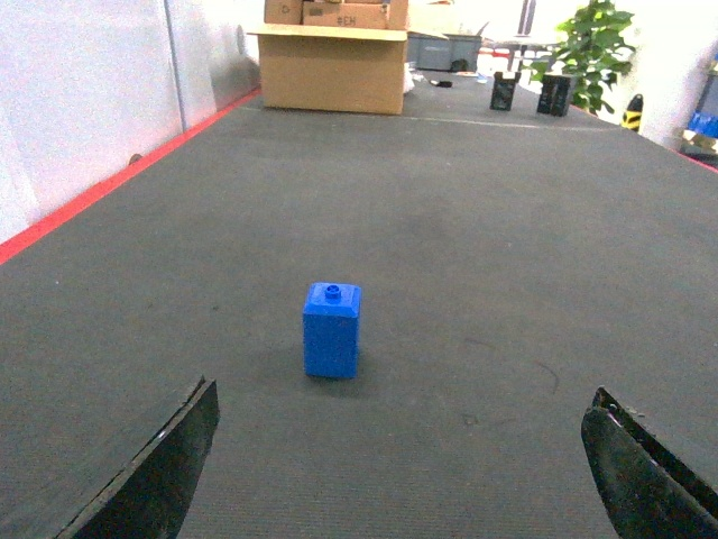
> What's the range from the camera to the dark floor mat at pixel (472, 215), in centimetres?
about 74.7 cm
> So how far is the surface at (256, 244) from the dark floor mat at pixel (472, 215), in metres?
about 0.355 m
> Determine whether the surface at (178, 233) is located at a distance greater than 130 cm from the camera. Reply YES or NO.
NO
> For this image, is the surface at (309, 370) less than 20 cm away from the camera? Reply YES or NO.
NO
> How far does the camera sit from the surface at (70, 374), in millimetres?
about 391 mm
